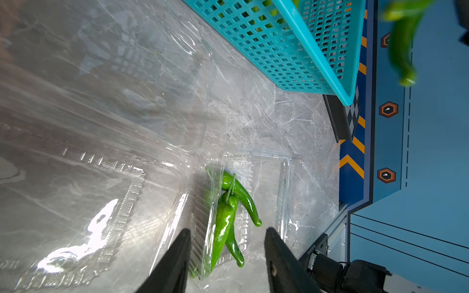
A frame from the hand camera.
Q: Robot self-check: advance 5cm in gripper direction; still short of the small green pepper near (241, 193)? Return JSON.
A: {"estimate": true}
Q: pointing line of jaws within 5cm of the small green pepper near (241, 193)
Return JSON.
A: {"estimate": false}
